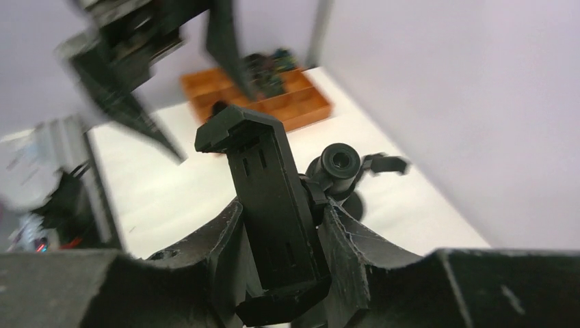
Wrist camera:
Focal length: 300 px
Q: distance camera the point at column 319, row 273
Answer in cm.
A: 10.4 cm
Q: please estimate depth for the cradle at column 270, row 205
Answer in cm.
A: 11.5 cm
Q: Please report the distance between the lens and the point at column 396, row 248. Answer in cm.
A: 7.8 cm
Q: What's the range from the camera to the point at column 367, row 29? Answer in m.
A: 0.781 m
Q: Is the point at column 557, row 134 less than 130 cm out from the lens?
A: yep
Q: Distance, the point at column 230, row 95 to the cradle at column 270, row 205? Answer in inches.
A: 29.2 in
